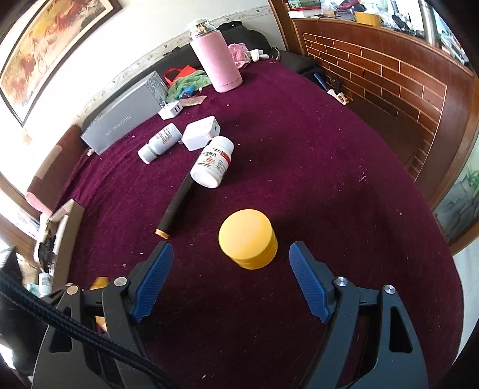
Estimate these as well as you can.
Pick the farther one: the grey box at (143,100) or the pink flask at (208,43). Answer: the grey box
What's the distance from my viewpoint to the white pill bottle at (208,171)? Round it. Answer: ~7 inches
